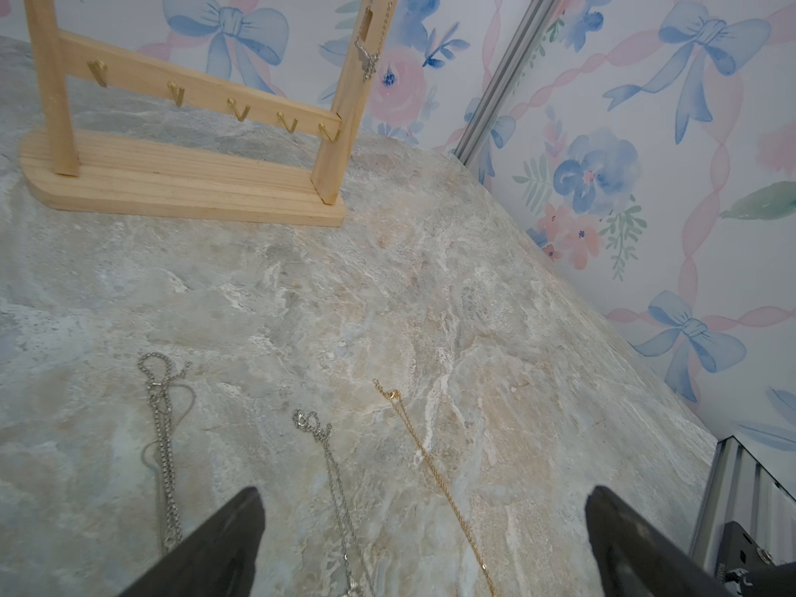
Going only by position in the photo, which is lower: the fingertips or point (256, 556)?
Point (256, 556).
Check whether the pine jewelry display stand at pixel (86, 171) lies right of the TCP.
No.
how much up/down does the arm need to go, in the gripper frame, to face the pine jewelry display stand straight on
Up: 59mm.
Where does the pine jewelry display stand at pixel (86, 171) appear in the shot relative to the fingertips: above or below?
Above.
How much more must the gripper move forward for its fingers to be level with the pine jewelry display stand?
213mm.
